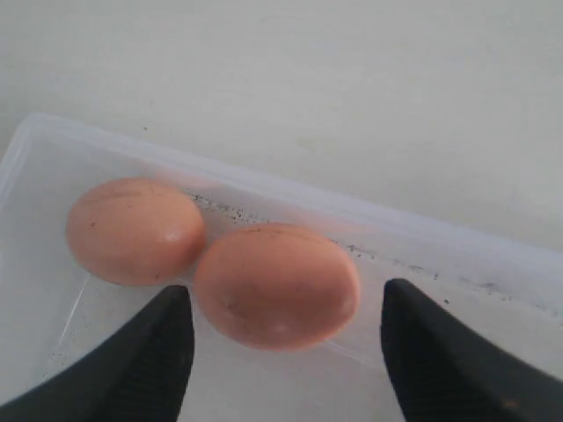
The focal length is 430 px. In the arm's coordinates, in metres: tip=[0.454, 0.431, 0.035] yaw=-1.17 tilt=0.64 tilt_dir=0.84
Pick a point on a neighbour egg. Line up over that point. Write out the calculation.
Neighbour egg: at (133, 230)
Where the gripper would land: (297, 313)
Error right in the image ≈ -0.062 m
Error up in the image ≈ 0.027 m
Image right, in the arm's axes = (cos(yaw), sin(yaw)) = (cos(-1.17), sin(-1.17)) = (0.390, -0.921)
Image up, in the arm's axes = (-sin(yaw), cos(yaw)) = (0.921, 0.390)
Move = error right × image right + error up × image up = -0.062 × (0.390, -0.921) + 0.027 × (0.921, 0.390) = (0.001, 0.068) m
Target = tip + move = (0.454, 0.431) + (0.001, 0.068) = (0.455, 0.499) m
Length of the move = √(0.001² + 0.068²) = 0.068 m
Lined up before the move (within 0.02 m)? 0.068 ≥ 0.02, so no
